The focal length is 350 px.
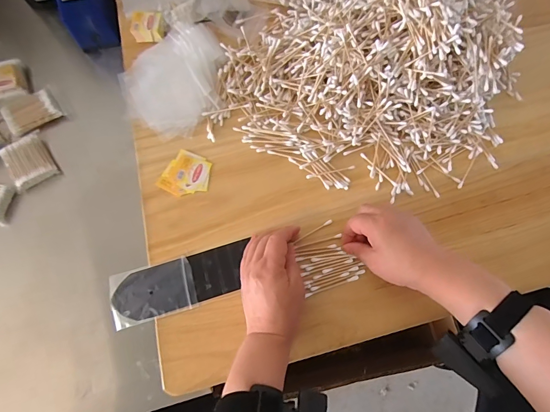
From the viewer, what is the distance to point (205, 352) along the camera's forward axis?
414 millimetres

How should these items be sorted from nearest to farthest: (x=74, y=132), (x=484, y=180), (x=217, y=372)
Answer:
(x=217, y=372) → (x=484, y=180) → (x=74, y=132)

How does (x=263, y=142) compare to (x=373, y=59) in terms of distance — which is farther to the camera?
(x=263, y=142)

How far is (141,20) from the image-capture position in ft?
1.804

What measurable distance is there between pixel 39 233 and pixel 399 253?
50.8 cm

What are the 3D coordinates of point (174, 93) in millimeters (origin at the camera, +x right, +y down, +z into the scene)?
(-148, -168, 528)

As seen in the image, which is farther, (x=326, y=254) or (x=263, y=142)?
(x=263, y=142)

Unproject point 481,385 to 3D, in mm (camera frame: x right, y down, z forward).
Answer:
(204, 178, 324)

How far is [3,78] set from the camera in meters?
0.590

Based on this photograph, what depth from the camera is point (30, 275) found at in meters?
0.513

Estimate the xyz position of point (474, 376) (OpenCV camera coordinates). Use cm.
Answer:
(19.9, 17.0, 32.8)

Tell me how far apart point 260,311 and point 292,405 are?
9.5 centimetres

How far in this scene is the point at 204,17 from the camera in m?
0.552

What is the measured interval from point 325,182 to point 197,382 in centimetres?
29.2

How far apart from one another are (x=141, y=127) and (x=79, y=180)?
0.141m

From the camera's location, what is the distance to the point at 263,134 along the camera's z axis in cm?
50.0

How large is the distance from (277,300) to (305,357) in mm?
91

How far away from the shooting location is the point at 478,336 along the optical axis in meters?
0.309

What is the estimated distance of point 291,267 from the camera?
404mm

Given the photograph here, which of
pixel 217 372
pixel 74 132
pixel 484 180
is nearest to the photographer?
pixel 217 372

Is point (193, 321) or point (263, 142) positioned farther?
point (263, 142)

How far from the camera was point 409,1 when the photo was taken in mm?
409

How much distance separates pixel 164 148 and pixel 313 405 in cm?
37.7
